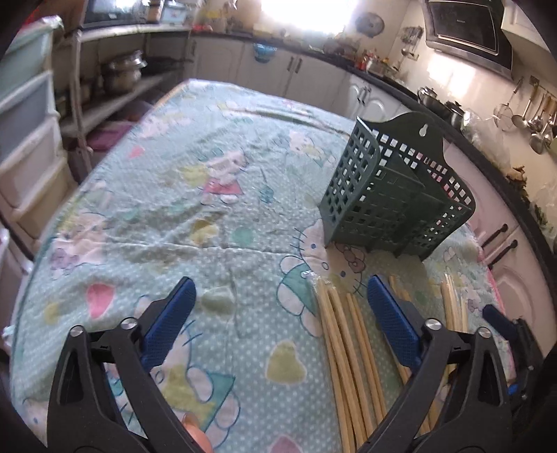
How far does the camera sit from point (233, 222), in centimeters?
I'd say 21.0 centimeters.
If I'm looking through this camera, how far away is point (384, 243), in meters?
Around 0.237 meters.
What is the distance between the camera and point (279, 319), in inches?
The camera is 6.2 inches from point (279, 319).
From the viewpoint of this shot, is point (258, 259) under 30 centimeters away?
yes
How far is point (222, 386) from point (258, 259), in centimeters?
Around 11.5 centimeters, point to point.
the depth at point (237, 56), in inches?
48.0 inches or so.
